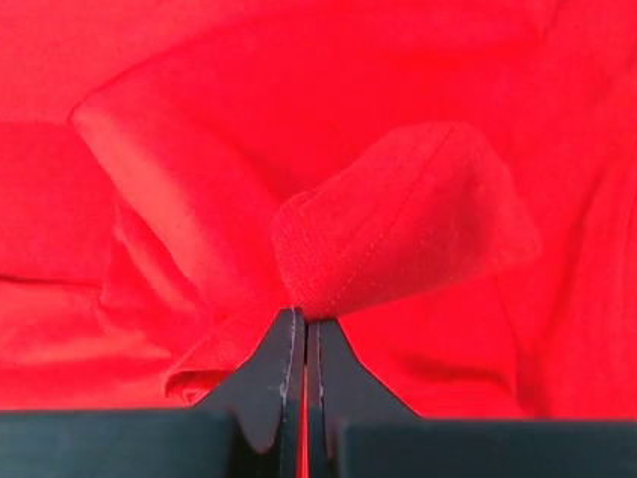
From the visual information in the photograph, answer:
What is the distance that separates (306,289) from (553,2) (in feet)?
0.586

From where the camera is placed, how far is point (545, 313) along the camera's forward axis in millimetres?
248

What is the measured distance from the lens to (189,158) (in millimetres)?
265

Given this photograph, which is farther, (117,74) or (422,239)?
(117,74)

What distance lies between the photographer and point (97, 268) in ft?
1.024

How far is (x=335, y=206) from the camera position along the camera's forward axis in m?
0.157

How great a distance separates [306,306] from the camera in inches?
5.38

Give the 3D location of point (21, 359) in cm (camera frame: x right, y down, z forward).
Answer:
(-16.6, 6.7, 32.8)

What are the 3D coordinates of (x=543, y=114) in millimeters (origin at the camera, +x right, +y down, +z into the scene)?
(93, -52, 245)

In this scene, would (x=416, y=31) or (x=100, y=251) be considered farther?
(x=100, y=251)

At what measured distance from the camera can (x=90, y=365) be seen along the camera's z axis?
0.313 m

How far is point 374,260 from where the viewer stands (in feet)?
0.476

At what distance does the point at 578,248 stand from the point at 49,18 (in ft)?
0.934

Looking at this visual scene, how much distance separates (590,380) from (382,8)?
0.596 ft

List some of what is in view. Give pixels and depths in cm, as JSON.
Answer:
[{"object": "red t-shirt", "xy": [392, 229], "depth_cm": 15.0}]

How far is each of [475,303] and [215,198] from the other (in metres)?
0.121

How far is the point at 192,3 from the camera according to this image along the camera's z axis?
0.918ft

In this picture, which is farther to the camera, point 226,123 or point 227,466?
point 226,123
